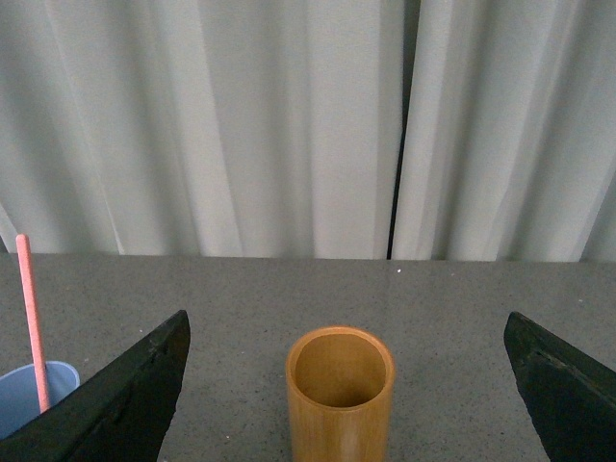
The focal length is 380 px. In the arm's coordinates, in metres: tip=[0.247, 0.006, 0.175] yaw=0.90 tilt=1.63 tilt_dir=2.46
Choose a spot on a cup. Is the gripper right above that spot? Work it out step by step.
Cup: at (27, 395)
Where the gripper would land: below the image
Offset right in the image ≈ -0.248 m
Offset up in the image ≈ 0.143 m
Image right, in the arm's axes = (cos(yaw), sin(yaw)) = (cos(0.90), sin(0.90)) = (0.622, 0.783)
Image up, in the arm's axes = (-sin(yaw), cos(yaw)) = (-0.783, 0.622)
Move = offset right * image right + offset up * image up = -0.248 * (0.622, 0.783) + 0.143 * (-0.783, 0.622) = (-0.266, -0.105) m
New position = tip + move = (0.247, 0.006) + (-0.266, -0.105) = (-0.019, -0.099) m
Length of the move = sqrt((-0.266)^2 + (-0.105)^2) = 0.286 m
Lined up (within 0.02 m)? 0.286 >= 0.02, so no
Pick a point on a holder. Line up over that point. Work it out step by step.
Holder: at (340, 397)
Where the gripper would land: below the image
Offset right in the image ≈ 0.014 m
Offset up in the image ≈ 0.158 m
Image right, in the arm's axes = (cos(yaw), sin(yaw)) = (cos(0.90), sin(0.90)) = (0.622, 0.783)
Image up, in the arm's axes = (-sin(yaw), cos(yaw)) = (-0.783, 0.622)
Move = offset right * image right + offset up * image up = 0.014 * (0.622, 0.783) + 0.158 * (-0.783, 0.622) = (-0.115, 0.109) m
New position = tip + move = (0.247, 0.006) + (-0.115, 0.109) = (0.132, 0.115) m
Length of the move = sqrt((-0.115)^2 + 0.109^2) = 0.158 m
Lined up to begin with (within 0.02 m)? 0.158 >= 0.02, so no
